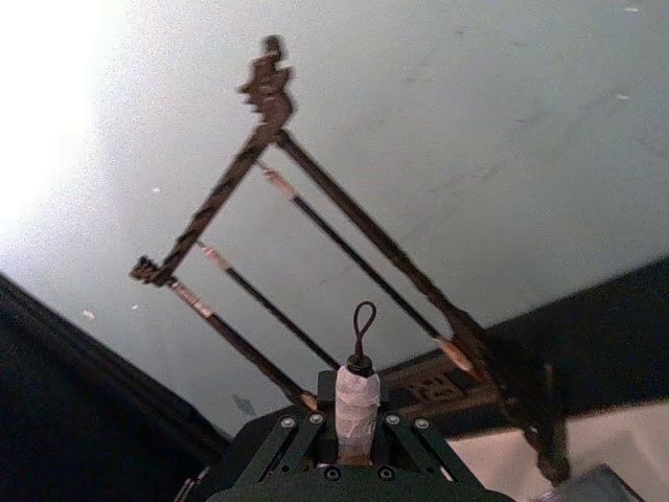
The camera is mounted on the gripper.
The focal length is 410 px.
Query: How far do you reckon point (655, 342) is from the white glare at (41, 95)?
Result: about 77.8 centimetres
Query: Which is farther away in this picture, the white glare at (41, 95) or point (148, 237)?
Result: point (148, 237)
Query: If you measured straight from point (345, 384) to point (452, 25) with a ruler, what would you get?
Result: about 32.8 centimetres
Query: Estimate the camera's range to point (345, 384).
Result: about 12.9 centimetres
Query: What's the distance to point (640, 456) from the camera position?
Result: about 27.8 centimetres
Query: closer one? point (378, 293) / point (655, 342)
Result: point (655, 342)
